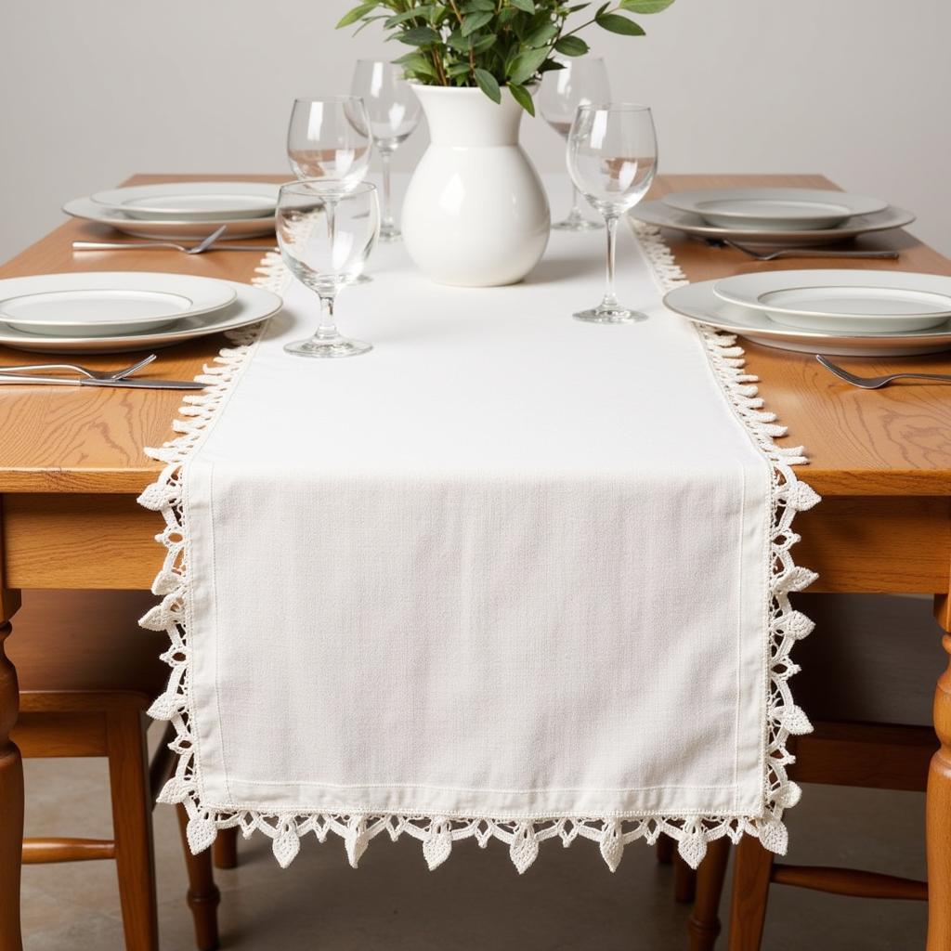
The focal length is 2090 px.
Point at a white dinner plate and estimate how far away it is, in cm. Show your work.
Location: (774, 235)
Edge pixels: (631, 212), (908, 224)
Size in pixels = √((908 − 631)² + (224 − 212)²) = 277 px
Physical size ≈ 27.6 cm
Depth = focal length × physical size ÷ size in pixels = 2090 × 27.6 ÷ 277 = 208.2 cm
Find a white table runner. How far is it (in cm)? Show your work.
Location: (484, 576)
Edge pixels: (156, 585), (802, 570)
Size in pixels = √((802 − 156)² + (585 − 570)²) = 646 px
Physical size ≈ 45.9 cm
Depth = focal length × physical size ÷ size in pixels = 2090 × 45.9 ÷ 646 = 148.5 cm
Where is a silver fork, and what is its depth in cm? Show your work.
Location: (150, 243)
Edge pixels: (72, 247), (221, 236)
Size in pixels = √((221 − 72)² + (247 − 236)²) = 149 px
Physical size ≈ 14.7 cm
Depth = focal length × physical size ÷ size in pixels = 2090 × 14.7 ÷ 149 = 206.2 cm
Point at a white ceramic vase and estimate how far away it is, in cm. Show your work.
Location: (475, 192)
Edge pixels: (465, 89), (482, 285)
Size in pixels = √((482 − 465)² + (285 − 89)²) = 197 px
Physical size ≈ 17.6 cm
Depth = focal length × physical size ÷ size in pixels = 2090 × 17.6 ÷ 197 = 186.7 cm
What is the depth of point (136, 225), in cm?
210.5
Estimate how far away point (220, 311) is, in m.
1.715
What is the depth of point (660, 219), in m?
2.133
